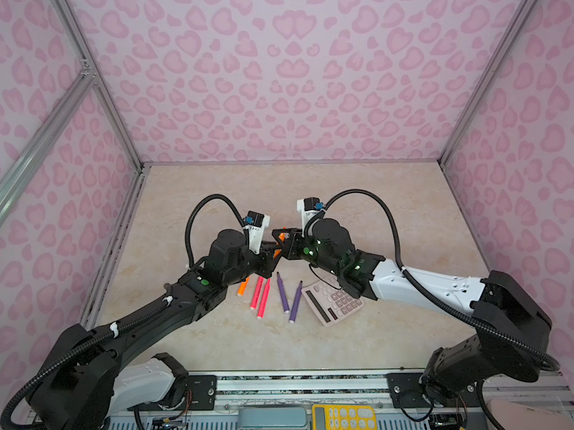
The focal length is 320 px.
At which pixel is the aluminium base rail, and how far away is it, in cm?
(405, 387), 75.4 cm
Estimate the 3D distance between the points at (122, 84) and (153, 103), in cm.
10.3
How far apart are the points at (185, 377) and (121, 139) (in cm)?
82.3
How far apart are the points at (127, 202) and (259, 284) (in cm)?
60.4
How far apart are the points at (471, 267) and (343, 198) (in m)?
0.540
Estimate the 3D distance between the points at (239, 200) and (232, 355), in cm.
49.6
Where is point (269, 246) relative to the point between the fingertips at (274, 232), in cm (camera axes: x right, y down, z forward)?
-1.1, 2.4, -7.3
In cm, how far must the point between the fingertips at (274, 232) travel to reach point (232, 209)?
16.0
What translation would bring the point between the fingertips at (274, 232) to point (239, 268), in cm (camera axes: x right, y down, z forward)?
-7.4, 5.8, -14.4
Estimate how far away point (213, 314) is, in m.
0.871
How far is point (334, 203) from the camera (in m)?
0.729
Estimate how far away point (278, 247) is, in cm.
77.3
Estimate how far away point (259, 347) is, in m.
0.818
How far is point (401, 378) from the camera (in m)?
0.767
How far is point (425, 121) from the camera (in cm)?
112.9
